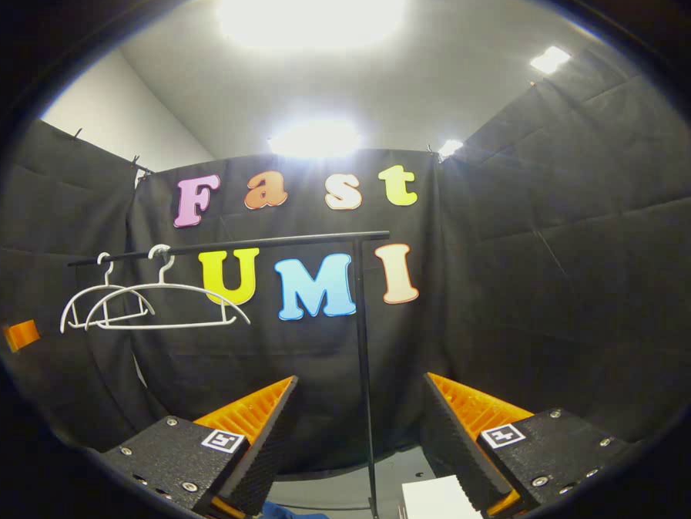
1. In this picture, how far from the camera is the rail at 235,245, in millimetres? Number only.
420
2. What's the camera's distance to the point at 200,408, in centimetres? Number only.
85.9
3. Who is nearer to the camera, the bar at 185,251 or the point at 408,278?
bar at 185,251
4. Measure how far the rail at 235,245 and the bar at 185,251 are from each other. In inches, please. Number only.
4.7
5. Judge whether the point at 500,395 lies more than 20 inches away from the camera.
yes
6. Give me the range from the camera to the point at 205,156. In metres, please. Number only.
2.756
